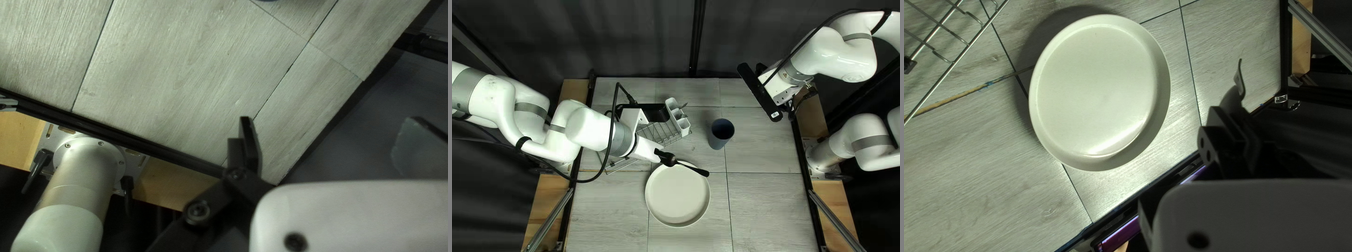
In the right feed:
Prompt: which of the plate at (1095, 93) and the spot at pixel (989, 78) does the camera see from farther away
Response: Comparing how far the plate at (1095, 93) and the spot at pixel (989, 78) are from the camera, the farther is the plate at (1095, 93).

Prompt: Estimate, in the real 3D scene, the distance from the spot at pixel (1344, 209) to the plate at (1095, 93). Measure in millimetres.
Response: The direct distance between the spot at pixel (1344, 209) and the plate at (1095, 93) works out to 367 mm.

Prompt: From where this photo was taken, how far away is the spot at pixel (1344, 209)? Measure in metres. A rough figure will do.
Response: Relative to the camera, the spot at pixel (1344, 209) sits at a depth of 0.07 m.

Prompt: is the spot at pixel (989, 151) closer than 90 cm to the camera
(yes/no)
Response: Yes

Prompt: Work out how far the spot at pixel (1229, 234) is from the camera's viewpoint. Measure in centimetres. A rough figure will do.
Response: The spot at pixel (1229, 234) appears at a camera distance of 7 cm.

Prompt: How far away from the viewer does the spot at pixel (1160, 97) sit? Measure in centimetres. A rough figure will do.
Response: Measured from the camera, the spot at pixel (1160, 97) is 48 cm away.

